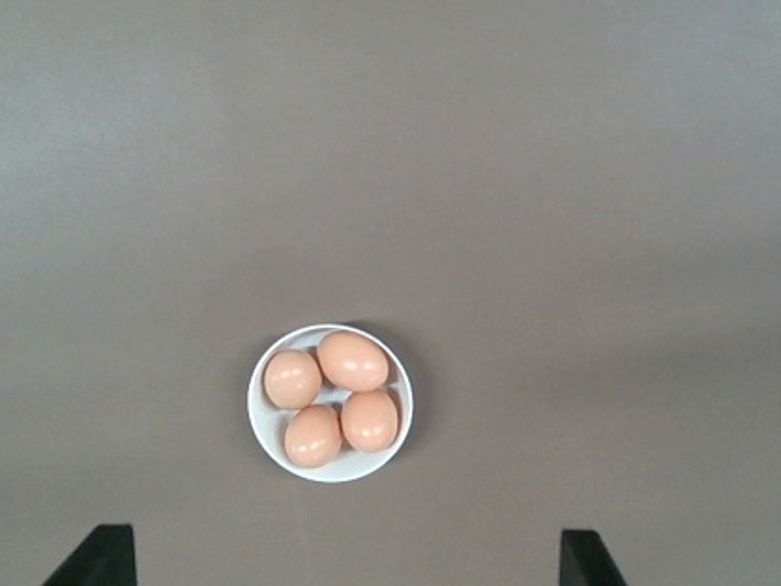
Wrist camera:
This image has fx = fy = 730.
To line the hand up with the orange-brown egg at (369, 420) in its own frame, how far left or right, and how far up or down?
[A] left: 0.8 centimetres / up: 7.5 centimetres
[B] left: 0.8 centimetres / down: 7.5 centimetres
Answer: B
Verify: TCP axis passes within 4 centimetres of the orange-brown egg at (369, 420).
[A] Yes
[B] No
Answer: B
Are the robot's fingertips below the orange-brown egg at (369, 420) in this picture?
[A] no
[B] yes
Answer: B
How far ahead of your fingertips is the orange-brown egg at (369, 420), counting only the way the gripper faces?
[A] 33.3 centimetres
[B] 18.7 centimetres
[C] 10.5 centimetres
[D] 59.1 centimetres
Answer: A
